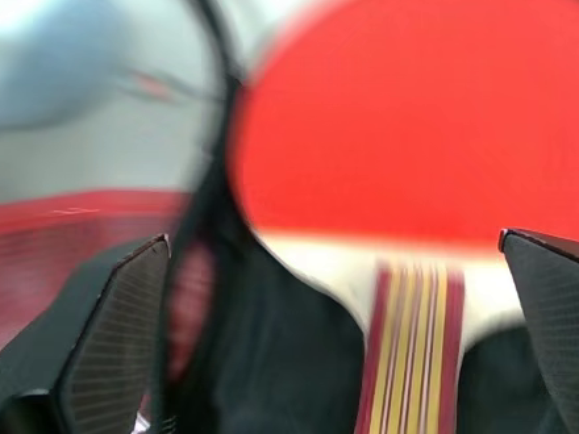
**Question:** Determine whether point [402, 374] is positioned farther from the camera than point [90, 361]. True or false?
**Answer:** True.

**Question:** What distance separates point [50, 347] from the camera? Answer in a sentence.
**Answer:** Its depth is about 2.5 inches.

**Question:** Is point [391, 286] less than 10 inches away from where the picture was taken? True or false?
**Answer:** True.

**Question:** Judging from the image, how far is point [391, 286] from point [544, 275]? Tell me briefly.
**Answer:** Estimated: 3.5 inches.

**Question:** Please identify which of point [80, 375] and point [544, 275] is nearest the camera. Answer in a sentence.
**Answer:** Point [80, 375] is closest.

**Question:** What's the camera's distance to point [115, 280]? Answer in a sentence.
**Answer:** It's roughly 2.9 inches from the lens.

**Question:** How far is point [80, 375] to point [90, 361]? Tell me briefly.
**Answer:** Roughly 0.1 inches.

